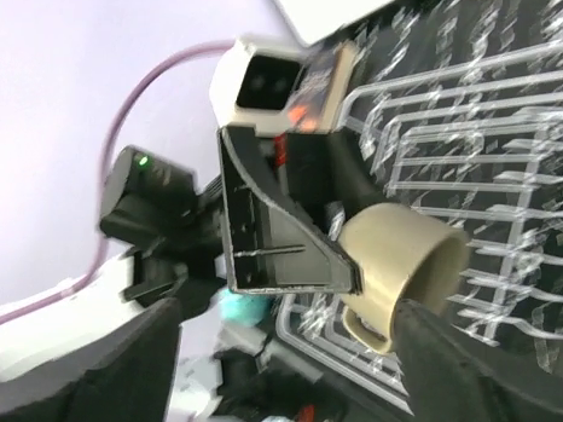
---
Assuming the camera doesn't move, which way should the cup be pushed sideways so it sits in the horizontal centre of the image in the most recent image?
left
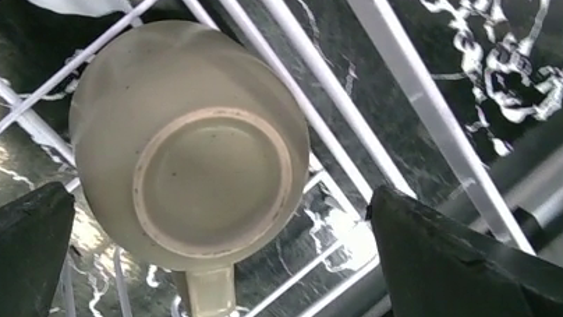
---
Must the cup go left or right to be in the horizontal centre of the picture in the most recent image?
right
